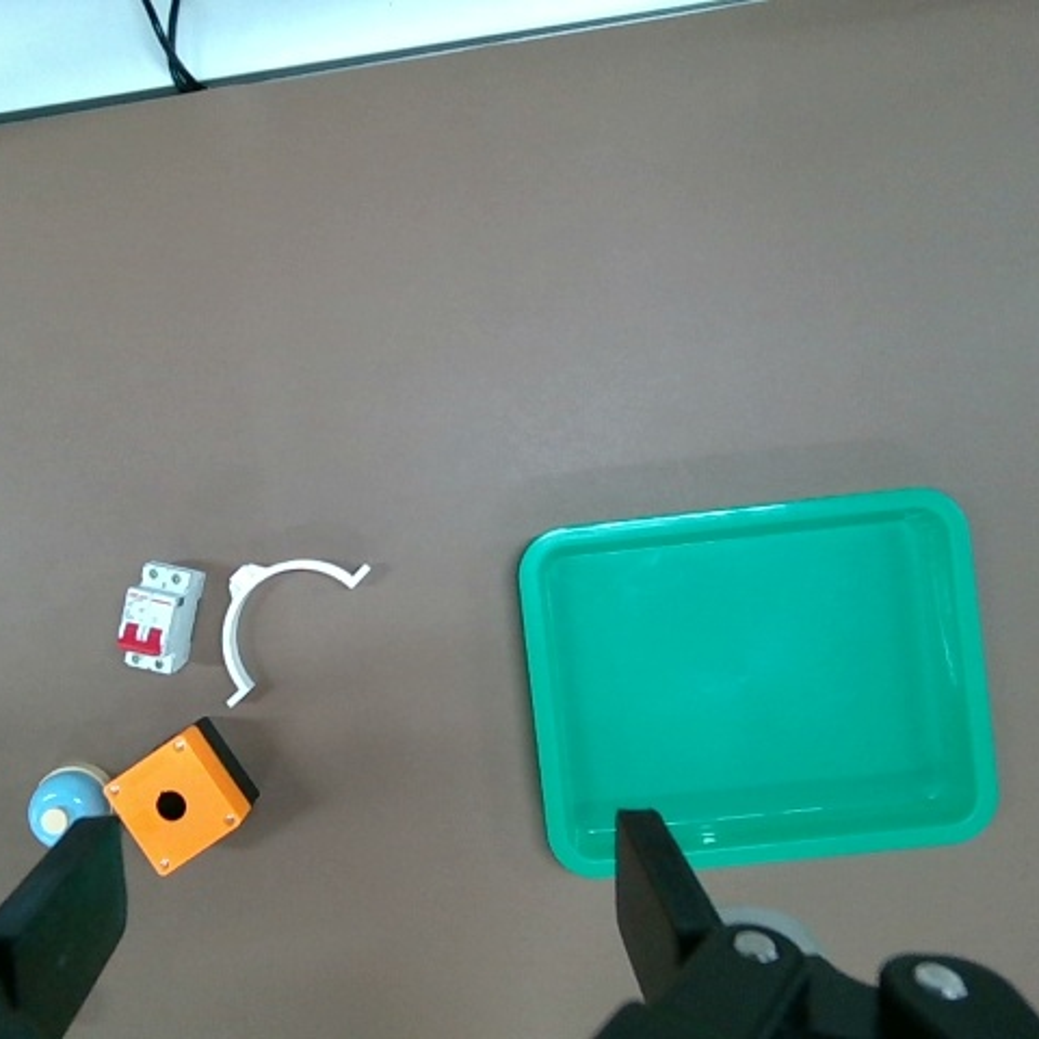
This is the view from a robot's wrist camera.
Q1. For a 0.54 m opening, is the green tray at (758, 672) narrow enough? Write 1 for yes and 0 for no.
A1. 1

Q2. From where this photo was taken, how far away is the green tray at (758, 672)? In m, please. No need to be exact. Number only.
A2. 0.64

